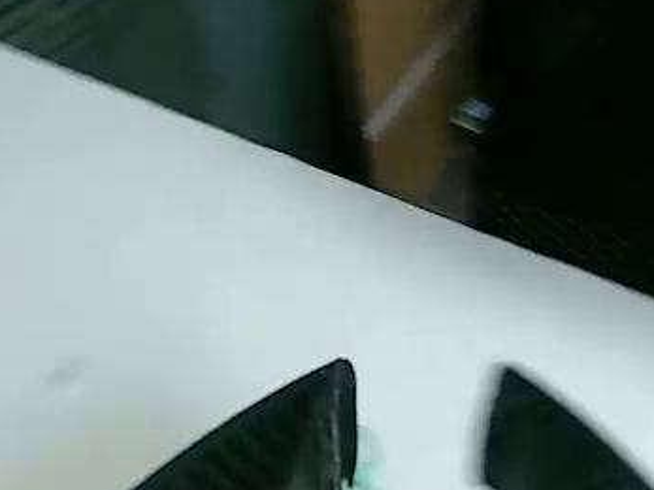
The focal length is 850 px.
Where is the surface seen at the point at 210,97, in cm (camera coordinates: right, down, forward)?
(-16.3, -20.8, 121.8)

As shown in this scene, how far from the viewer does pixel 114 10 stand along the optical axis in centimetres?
101.6

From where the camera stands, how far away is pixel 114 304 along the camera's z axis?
1.717 ft

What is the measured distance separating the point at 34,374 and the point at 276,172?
0.681 ft

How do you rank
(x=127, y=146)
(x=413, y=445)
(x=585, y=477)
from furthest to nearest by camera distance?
(x=127, y=146)
(x=413, y=445)
(x=585, y=477)

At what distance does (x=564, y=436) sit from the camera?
0.383 ft

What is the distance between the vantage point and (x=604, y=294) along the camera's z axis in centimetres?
51.8

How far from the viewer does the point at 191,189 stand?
1.944 feet

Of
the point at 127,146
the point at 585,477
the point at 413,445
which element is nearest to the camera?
the point at 585,477

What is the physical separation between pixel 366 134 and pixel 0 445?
3.213ft

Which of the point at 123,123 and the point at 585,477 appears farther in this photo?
the point at 123,123

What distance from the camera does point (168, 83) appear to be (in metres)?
1.137

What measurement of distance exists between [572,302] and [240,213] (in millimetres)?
225

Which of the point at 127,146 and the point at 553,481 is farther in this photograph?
the point at 127,146

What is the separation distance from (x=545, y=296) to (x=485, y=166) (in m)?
0.286

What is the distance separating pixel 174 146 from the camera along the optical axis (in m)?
0.624

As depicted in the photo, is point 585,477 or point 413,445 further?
point 413,445

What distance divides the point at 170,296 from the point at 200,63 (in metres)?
0.713

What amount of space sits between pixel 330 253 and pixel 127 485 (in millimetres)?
188

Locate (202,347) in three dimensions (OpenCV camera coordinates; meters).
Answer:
(-0.071, 0.059, 0.498)

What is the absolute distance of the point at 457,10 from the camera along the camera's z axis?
59.23 inches

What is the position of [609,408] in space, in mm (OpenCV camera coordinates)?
(157, 91, 460)

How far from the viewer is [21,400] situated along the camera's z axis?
0.478m
